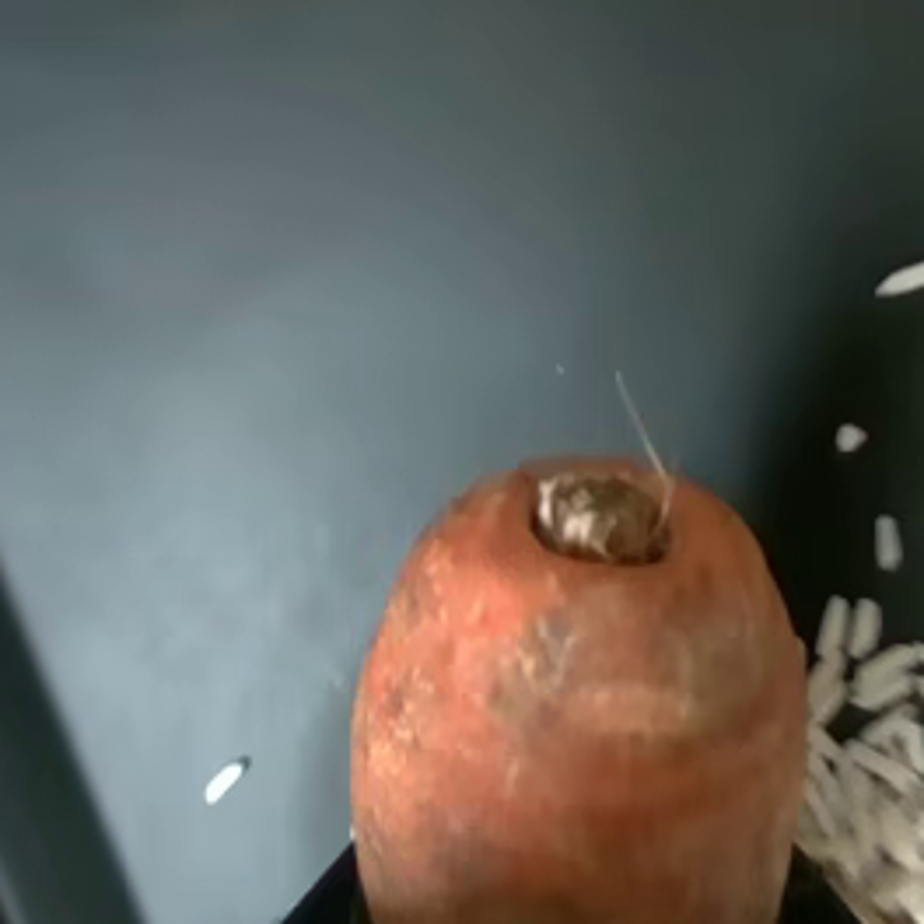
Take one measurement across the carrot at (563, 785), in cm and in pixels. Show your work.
Actual size ≈ 3.0 cm
Opposite edges: (351, 785), (799, 785)
Apparent size = 799 - 351 = 448 px
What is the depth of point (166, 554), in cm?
12.5
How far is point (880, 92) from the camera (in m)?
0.100
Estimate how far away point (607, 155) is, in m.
0.106
